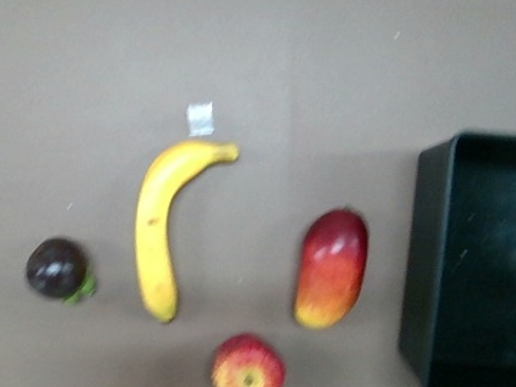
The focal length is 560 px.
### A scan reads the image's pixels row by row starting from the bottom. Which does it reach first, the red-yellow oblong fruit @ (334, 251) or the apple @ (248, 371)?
The apple.

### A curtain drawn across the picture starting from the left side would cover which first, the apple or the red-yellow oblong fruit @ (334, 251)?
The apple.

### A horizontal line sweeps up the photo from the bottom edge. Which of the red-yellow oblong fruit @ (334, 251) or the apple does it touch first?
The apple.

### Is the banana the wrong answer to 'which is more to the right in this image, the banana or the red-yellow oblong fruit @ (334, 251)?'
Yes.

